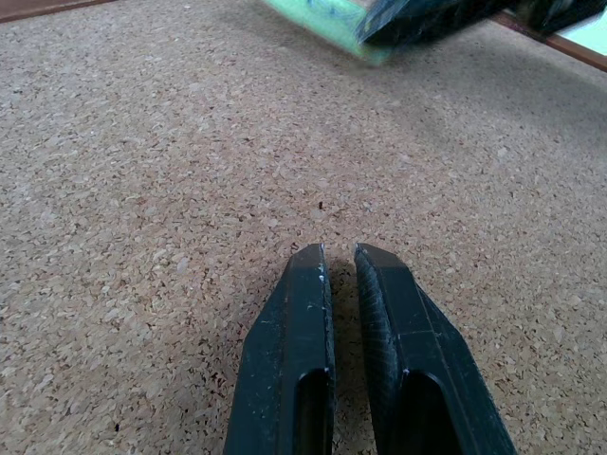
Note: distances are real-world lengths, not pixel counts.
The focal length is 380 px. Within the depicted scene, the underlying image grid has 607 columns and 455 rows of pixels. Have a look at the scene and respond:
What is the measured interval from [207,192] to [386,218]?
58 millimetres

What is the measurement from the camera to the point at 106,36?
0.160 meters

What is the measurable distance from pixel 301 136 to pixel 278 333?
0.289ft

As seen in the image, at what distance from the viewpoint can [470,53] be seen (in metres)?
0.212

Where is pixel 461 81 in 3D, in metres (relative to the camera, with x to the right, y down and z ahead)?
(0.080, -0.074, 0.189)

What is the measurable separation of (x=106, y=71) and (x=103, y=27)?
3.5 centimetres

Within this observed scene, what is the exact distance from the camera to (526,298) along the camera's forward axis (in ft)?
0.365

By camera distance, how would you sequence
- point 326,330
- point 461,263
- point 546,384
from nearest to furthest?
point 326,330
point 546,384
point 461,263

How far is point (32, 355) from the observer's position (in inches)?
3.18

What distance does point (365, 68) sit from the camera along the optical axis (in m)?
0.179

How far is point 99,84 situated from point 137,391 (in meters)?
0.115

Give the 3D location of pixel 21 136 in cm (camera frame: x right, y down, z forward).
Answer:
(-9.0, -2.9, 11.8)

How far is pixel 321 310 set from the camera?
0.071 meters

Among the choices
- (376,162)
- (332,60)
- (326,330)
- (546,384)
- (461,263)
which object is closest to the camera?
(326,330)

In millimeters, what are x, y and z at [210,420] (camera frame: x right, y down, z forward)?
(-20, 41, 79)

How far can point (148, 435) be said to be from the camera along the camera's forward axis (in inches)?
2.96

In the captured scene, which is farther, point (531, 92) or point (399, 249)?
point (531, 92)

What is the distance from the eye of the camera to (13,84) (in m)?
0.132

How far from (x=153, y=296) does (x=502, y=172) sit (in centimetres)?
13.4

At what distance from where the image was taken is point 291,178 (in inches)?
4.95

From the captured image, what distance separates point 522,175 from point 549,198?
0.013m

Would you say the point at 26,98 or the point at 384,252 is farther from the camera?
the point at 26,98

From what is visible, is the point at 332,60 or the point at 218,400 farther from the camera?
the point at 332,60
